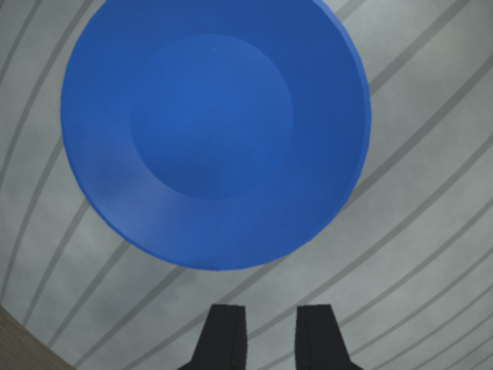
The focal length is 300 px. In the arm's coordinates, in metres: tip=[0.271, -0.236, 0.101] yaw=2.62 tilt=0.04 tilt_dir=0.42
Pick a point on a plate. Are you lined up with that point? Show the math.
Plate: at (216, 125)
Where the gripper would land: (274, 236)
Gap right in the image ≈ -0.030 m
Gap up in the image ≈ 0.056 m
Image right, in the arm's axes = (cos(yaw), sin(yaw)) = (cos(2.62), sin(2.62)) = (-0.867, 0.498)
Image up, in the arm's axes = (-sin(yaw), cos(yaw)) = (-0.498, -0.867)
Move = gap right × image right + gap up × image up = -0.030 × (-0.867, 0.498) + 0.056 × (-0.498, -0.867) = (-0.002, -0.063) m
New position = tip + move = (0.271, -0.236) + (-0.002, -0.063) = (0.269, -0.299) m
Length of the move = √((-0.002)² + (-0.063)²) = 0.063 m
Lined up (within 0.02 m)? 0.063 ≥ 0.02, so no
